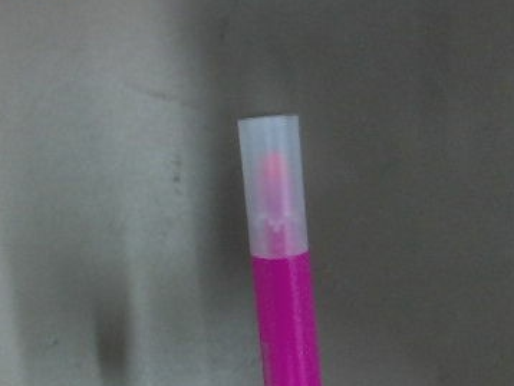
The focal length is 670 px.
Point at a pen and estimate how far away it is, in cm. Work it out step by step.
Pixel: (270, 148)
Opposite edges: (261, 353), (317, 348)
Size in pixels = sqrt((317 - 261)^2 + (353 - 348)^2) = 56 px
Physical size: about 1.5 cm
Distance = focal length * physical size / size in pixels = 670 * 1.5 / 56 = 17.9 cm
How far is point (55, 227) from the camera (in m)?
0.18
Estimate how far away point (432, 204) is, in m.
0.18
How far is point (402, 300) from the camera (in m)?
0.18
